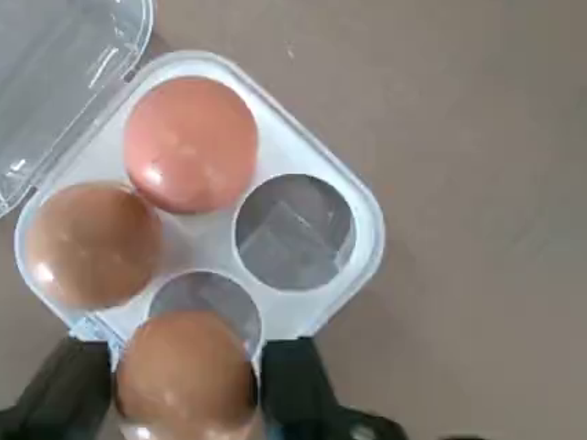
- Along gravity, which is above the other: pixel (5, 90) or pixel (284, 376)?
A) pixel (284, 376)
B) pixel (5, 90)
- A
